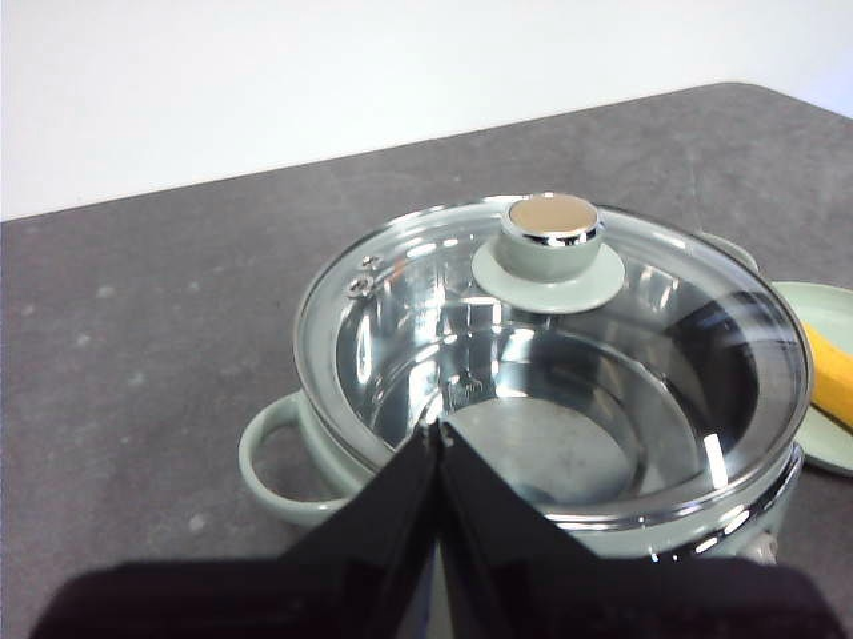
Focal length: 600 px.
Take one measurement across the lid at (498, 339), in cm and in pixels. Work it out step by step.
True size ≈ 23.6 cm
Edges: (309, 286), (797, 423)
Size in pixels = √((797 - 309)² + (423 - 286)²) = 507 px
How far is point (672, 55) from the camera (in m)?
0.93
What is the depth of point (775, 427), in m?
0.25
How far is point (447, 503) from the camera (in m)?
0.10
